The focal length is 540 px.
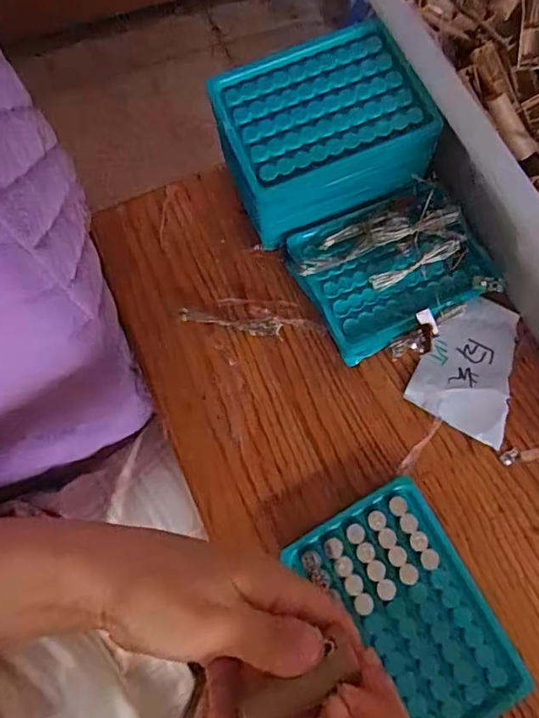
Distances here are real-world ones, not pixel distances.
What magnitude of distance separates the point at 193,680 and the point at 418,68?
423 millimetres

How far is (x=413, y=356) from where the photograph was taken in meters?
0.375

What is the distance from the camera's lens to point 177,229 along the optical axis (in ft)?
1.350

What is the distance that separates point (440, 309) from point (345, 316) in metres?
0.070

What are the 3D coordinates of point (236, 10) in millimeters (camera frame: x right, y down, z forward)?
(-71, -735, 1066)

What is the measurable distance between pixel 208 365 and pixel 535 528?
0.791 feet

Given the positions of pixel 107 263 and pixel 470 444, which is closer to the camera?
pixel 470 444

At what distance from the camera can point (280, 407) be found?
0.378 m

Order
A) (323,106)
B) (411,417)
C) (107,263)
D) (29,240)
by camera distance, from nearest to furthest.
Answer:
(29,240) < (323,106) < (411,417) < (107,263)

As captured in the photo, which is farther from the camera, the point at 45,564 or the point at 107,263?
the point at 107,263

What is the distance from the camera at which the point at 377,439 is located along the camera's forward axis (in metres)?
0.370

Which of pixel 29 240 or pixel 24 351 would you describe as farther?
pixel 24 351

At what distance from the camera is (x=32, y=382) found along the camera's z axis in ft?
1.025

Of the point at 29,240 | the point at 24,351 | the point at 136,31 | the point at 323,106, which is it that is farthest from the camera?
the point at 136,31

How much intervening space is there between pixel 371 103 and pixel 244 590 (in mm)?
288

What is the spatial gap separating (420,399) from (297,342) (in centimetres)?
9.4

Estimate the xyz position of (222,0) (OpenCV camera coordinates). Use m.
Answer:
(-0.100, -0.759, 1.070)

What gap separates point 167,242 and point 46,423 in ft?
0.504

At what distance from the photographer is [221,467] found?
36.9 cm

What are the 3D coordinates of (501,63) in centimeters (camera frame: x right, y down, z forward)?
(15.6, -19.8, 33.2)

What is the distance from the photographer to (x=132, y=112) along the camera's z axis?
1.049 m

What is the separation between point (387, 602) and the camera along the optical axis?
13.14 inches

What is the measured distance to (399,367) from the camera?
376 mm
